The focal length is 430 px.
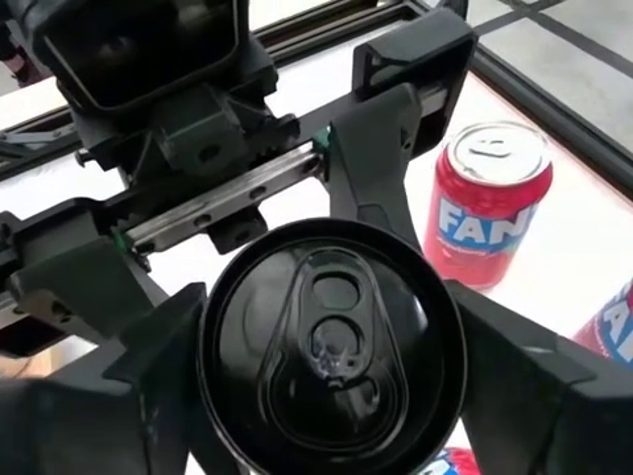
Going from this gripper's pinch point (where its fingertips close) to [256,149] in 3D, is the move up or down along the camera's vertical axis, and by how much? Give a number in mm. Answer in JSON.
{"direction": "up", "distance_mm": 46}

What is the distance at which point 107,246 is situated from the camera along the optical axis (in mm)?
109

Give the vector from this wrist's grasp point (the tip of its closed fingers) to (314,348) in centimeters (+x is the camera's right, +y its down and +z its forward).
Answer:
(-0.2, 0.4, -2.4)

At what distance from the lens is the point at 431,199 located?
29.2 cm

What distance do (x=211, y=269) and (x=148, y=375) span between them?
31.4 centimetres

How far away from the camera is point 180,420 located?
7.7 centimetres

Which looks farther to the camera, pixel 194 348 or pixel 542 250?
pixel 542 250

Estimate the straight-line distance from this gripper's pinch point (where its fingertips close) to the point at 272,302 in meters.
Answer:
0.023

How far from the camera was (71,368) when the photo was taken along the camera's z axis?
0.062m

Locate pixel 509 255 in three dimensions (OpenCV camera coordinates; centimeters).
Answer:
(12.9, 1.2, 29.9)

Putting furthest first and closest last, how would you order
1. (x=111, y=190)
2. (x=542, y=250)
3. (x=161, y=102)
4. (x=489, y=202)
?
(x=111, y=190) > (x=542, y=250) > (x=489, y=202) > (x=161, y=102)

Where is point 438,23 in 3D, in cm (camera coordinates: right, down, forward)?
(3.7, -6.6, 13.6)

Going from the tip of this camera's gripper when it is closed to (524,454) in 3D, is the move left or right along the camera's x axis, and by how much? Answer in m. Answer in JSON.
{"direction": "right", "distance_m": 0.034}

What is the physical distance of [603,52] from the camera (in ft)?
5.244

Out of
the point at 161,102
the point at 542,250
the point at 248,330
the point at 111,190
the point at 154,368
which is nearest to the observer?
the point at 154,368

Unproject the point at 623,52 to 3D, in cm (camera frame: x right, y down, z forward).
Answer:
(107.0, -65.0, 158.5)

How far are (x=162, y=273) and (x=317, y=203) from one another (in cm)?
15.2

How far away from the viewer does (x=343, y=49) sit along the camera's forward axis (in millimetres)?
519

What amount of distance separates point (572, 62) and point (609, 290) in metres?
1.584

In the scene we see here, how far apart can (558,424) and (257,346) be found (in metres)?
0.053

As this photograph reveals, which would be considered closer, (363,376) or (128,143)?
(363,376)

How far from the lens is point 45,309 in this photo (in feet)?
0.365

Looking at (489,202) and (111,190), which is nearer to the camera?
(489,202)

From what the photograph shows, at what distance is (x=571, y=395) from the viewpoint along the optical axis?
0.065 meters

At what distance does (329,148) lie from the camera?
0.447 feet

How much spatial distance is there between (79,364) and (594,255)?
0.364 m

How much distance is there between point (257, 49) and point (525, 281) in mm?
280
